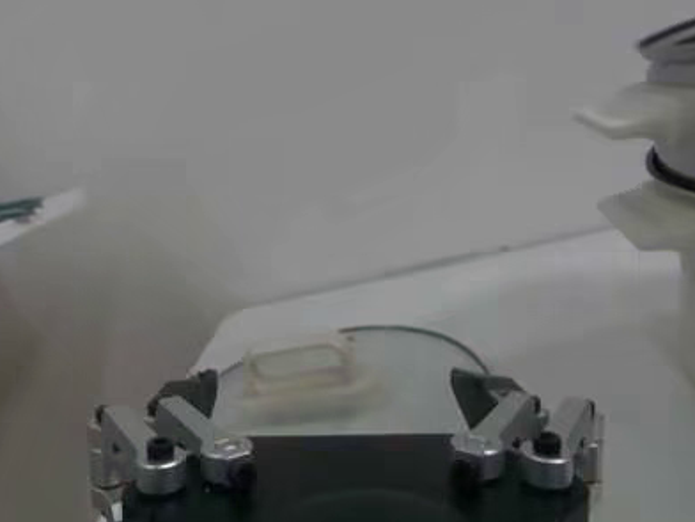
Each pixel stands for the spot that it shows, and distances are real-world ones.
[INFO] pixel (x=389, y=251) distance from pixel (x=224, y=185): 21.5 centimeters
[INFO] pixel (x=48, y=437) to pixel (x=442, y=0) straight line: 79.9 centimeters
[INFO] viewer distance to pixel (x=389, y=251): 71.1 centimeters
[INFO] pixel (x=442, y=0) distance to camera: 61.7 centimeters
